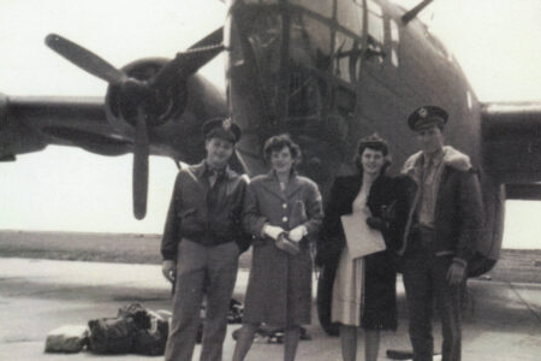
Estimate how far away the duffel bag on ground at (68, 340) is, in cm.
548.0
